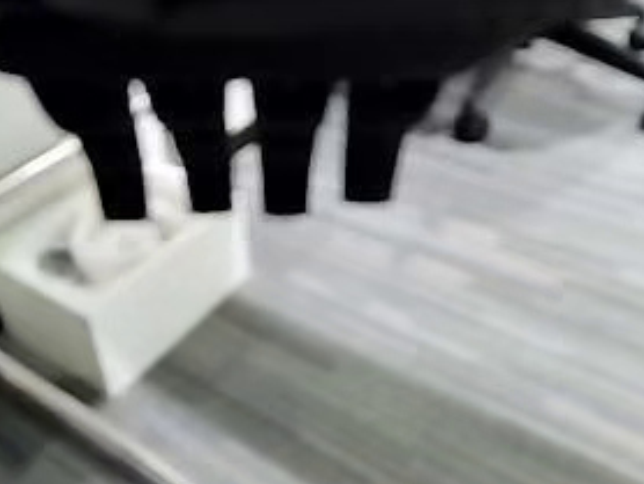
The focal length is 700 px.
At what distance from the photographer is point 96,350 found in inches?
27.97

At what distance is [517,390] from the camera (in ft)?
2.46

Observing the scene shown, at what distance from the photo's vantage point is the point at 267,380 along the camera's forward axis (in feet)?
2.57

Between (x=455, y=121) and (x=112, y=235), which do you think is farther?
(x=455, y=121)

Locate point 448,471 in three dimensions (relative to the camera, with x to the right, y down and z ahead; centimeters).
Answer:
(12.1, 21.7, 68.3)

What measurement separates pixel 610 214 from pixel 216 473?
0.60 metres

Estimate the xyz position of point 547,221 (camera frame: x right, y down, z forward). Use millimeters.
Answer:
(298, -29, 946)

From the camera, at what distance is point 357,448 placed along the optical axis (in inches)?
27.93

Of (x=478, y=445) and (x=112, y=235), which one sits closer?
(x=478, y=445)

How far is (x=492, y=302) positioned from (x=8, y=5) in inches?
32.51

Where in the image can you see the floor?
(642,392)

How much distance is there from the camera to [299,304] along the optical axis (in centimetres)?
86.8

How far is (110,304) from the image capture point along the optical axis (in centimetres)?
71.8

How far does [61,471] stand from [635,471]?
0.54 meters

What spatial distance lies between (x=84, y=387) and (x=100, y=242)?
16.3 centimetres

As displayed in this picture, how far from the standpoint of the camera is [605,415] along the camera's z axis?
2.362ft

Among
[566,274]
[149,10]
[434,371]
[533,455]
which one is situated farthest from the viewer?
[566,274]

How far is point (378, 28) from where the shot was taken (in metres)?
0.06
